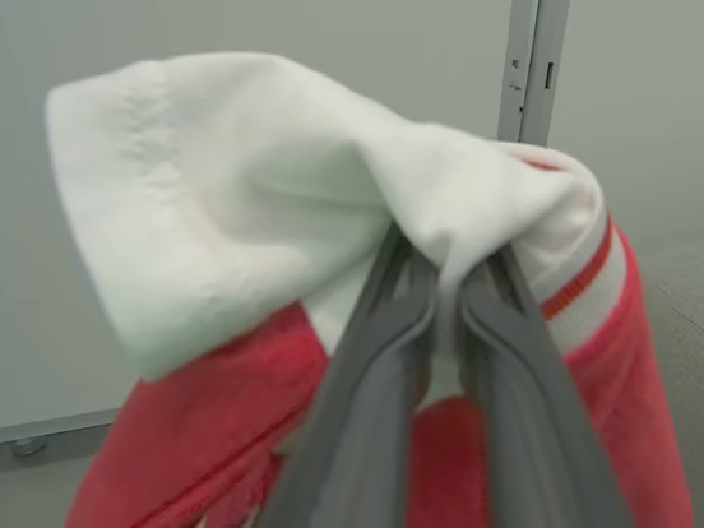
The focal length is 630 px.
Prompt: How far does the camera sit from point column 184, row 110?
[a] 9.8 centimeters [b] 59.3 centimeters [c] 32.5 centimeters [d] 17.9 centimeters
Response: [a]

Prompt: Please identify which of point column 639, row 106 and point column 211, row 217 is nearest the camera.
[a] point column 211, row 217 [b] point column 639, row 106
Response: [a]

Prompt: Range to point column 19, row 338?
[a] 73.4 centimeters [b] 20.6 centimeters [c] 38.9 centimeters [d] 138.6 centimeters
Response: [a]

